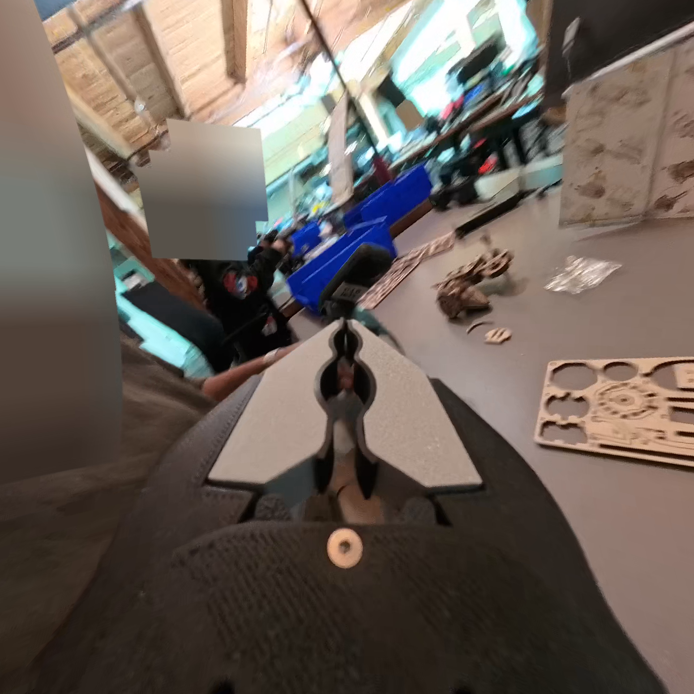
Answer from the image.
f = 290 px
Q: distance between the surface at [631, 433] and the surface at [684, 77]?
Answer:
~37.5 centimeters
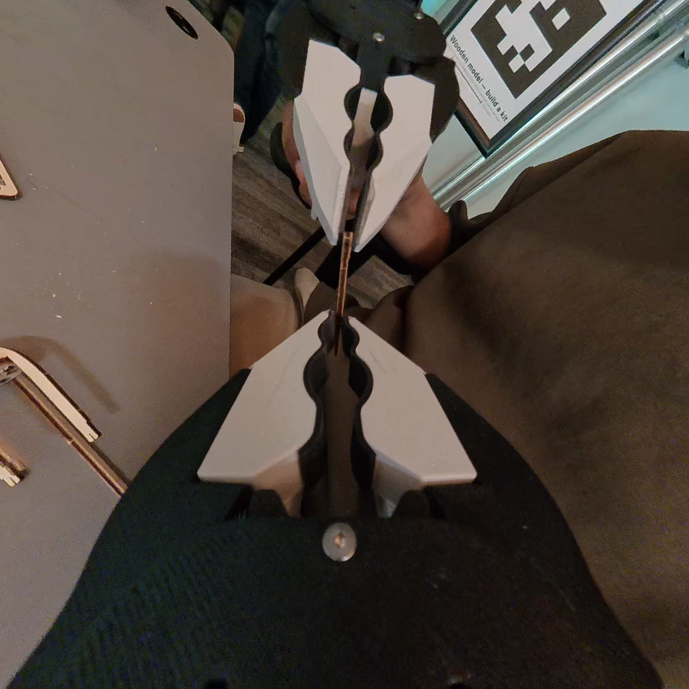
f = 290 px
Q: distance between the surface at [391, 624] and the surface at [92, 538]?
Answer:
~13.2 centimeters
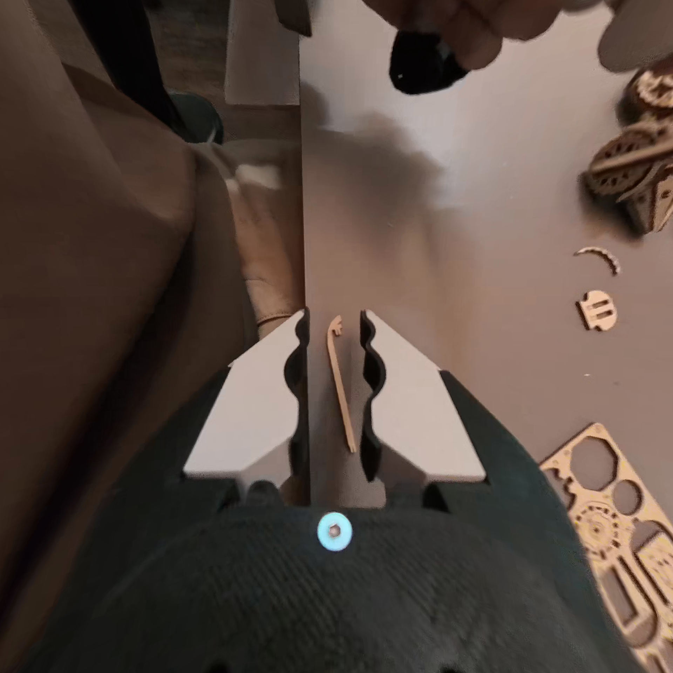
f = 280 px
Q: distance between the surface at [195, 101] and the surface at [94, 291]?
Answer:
~108.1 centimeters
